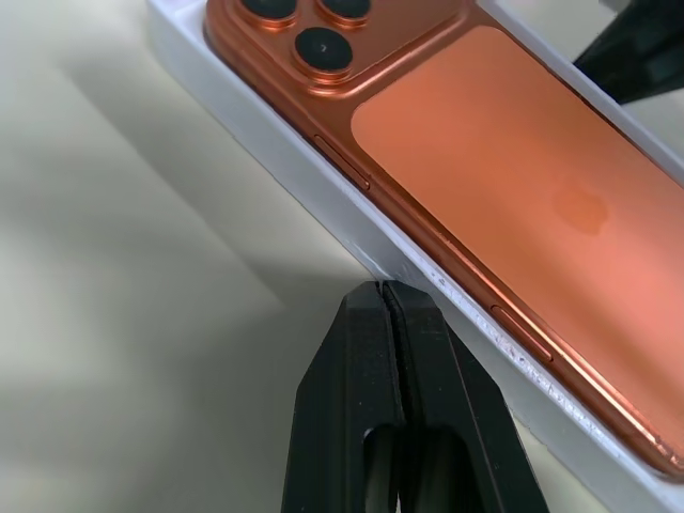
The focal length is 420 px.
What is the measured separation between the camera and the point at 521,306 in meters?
0.085

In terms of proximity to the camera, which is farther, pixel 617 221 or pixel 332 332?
pixel 617 221

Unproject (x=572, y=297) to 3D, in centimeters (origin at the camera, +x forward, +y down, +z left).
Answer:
(9.0, 0.8, -4.9)

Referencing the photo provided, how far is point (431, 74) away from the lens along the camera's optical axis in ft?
0.339

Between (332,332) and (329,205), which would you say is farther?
(329,205)

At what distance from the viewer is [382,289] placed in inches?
3.39

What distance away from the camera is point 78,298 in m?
0.086

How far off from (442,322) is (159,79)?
3.72 inches

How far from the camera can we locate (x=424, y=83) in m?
0.102

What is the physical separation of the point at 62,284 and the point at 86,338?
13 millimetres

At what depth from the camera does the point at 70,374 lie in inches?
3.19

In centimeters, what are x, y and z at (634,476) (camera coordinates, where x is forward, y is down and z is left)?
(8.1, 4.3, -5.7)

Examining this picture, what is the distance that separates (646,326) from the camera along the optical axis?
9.1 cm

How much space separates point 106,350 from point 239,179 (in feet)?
0.162

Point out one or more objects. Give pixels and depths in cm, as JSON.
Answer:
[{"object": "white box", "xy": [266, 159], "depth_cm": 10.3}]

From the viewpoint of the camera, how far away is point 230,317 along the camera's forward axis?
0.304ft

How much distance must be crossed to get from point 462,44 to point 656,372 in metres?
0.090

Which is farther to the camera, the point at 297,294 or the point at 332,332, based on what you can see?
the point at 297,294
